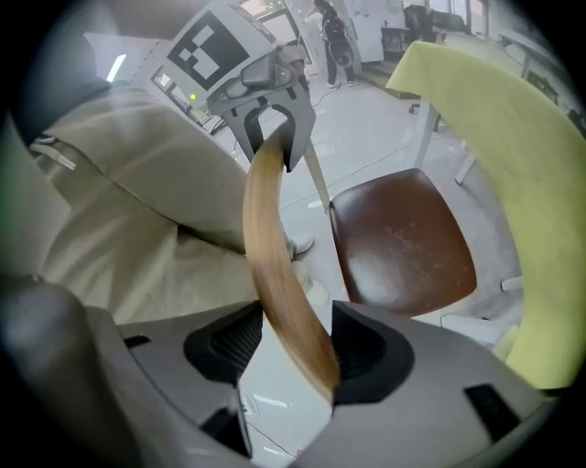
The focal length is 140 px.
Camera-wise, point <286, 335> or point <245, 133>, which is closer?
point <286, 335>
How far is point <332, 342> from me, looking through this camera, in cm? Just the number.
7.9
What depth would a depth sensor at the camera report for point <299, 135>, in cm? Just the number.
13.0
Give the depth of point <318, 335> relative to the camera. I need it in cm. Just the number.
7.9
